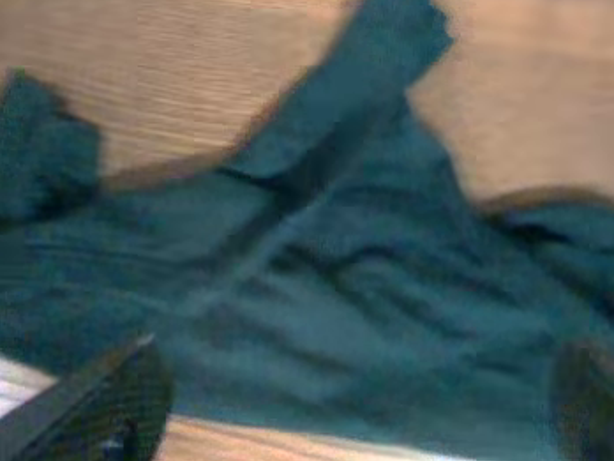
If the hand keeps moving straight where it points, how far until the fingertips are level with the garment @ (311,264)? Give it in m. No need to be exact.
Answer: Around 0.22m
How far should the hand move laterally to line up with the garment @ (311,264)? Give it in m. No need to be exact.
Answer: 0.03m left
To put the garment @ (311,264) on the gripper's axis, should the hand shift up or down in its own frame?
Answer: Down
